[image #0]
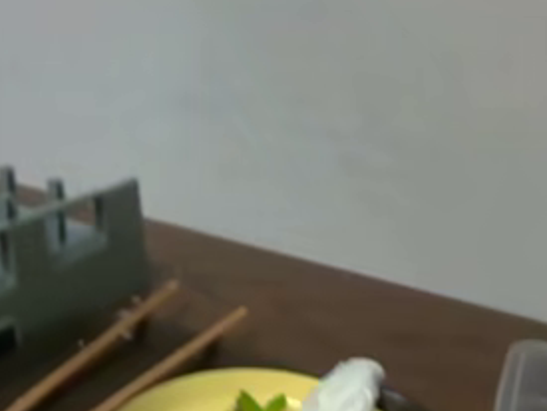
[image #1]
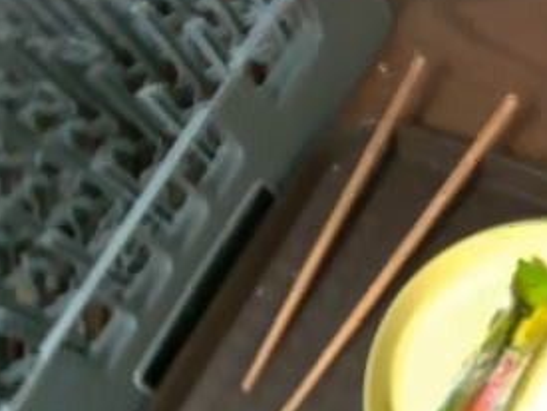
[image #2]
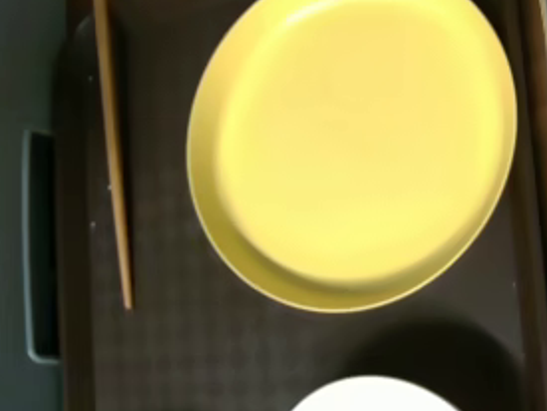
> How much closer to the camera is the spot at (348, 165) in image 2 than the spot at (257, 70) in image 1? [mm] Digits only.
58
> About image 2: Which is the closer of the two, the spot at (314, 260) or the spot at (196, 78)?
spot at (314, 260)
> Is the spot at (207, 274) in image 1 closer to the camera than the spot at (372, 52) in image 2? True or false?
false
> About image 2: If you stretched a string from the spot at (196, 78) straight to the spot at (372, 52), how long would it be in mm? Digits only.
118
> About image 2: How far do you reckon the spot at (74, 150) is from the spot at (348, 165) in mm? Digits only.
199
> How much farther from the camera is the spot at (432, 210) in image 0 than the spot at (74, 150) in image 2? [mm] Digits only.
161
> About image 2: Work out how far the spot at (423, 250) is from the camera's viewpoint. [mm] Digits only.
325
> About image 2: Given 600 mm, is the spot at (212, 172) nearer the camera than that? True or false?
true
